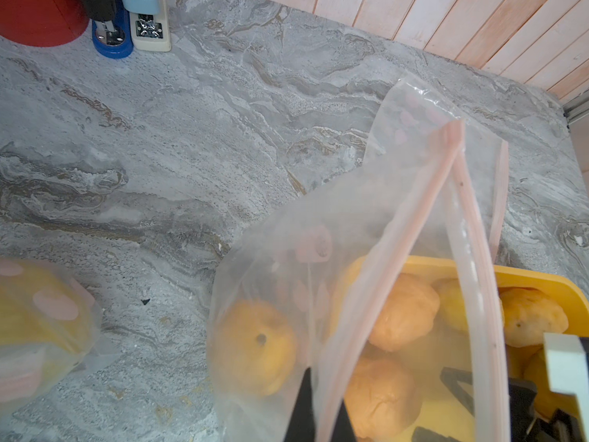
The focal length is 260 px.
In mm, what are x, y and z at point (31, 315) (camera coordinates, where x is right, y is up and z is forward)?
(-144, -49, 159)

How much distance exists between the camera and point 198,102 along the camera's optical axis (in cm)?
32.4

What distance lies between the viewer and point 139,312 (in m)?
0.25

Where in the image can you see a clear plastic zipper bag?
(316, 214)

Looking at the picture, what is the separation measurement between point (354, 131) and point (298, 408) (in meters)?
0.35

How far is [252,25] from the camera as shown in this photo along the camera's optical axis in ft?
1.23

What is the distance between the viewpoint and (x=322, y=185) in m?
0.32

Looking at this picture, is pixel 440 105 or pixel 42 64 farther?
pixel 440 105

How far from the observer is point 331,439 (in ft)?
0.20

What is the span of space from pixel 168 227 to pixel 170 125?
109mm

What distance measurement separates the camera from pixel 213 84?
0.34 metres

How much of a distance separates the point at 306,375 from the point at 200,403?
0.21 meters

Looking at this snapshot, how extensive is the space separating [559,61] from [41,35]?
78.2 cm

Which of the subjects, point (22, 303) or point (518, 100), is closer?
point (22, 303)

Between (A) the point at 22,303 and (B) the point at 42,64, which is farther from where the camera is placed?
(B) the point at 42,64

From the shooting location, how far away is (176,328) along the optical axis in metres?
0.26

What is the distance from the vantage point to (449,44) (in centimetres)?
44.6

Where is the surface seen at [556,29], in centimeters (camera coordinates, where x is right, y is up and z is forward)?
(44.5, 30.5, 41.3)
